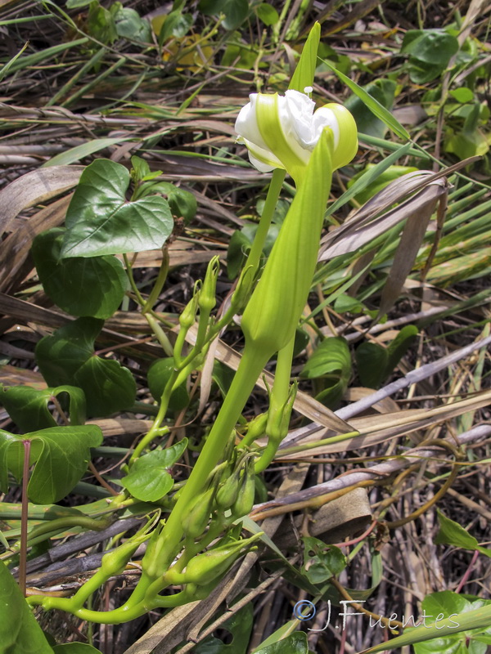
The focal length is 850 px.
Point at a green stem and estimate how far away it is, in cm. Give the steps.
Pixel: (209, 455)
Opposite edges: (150, 593), (258, 350)
Size in pixels = √((258 − 150)² + (593 − 350)²) = 266 px
True size ≈ 6.7 cm
Distance from the camera = focal length × true size ÷ size in pixels = 850 × 6.7 ÷ 266 = 21.4 cm
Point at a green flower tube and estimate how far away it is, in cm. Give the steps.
Pixel: (291, 261)
Opposite edges: (262, 351), (331, 132)
Size in pixels = √((331 − 262)² + (351 − 132)²) = 230 px
True size ≈ 5.3 cm
Distance from the camera = focal length × true size ÷ size in pixels = 850 × 5.3 ÷ 230 = 19.6 cm
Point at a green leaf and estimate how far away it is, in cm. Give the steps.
Pixel: (112, 215)
Opposite edges: (68, 208), (172, 226)
Size in pixels = √((172 − 68)² + (226 − 208)²) = 106 px
True size ≈ 4.0 cm
Distance from the camera = focal length × true size ÷ size in pixels = 850 × 4.0 ÷ 106 = 32.1 cm
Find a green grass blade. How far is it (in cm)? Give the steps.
Pixel: (371, 103)
Opposite edges: (322, 59), (409, 138)
Size in pixels = √((409 − 322)² + (138 − 59)²) = 118 px
True size ≈ 4.5 cm
Distance from the camera = focal length × true size ÷ size in pixels = 850 × 4.5 ÷ 118 = 32.4 cm
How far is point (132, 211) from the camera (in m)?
0.321
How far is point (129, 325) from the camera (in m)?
0.360
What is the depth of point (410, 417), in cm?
34.2
